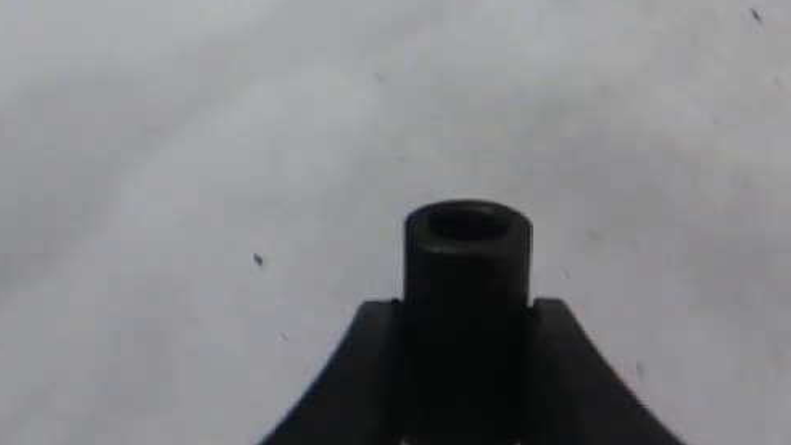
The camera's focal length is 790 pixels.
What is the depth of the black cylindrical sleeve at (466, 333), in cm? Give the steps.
Physical size ~ 1.7 cm
Endpoints: (402, 331), (526, 336)
Size in pixels = sqrt((526 - 402)**2 + (336 - 331)**2) = 124 px
Depth = focal length * physical size / size in pixels = 790 * 1.7 / 124 = 10.8 cm
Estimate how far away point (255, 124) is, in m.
0.294
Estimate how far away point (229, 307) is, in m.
0.264
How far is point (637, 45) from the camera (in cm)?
25.8
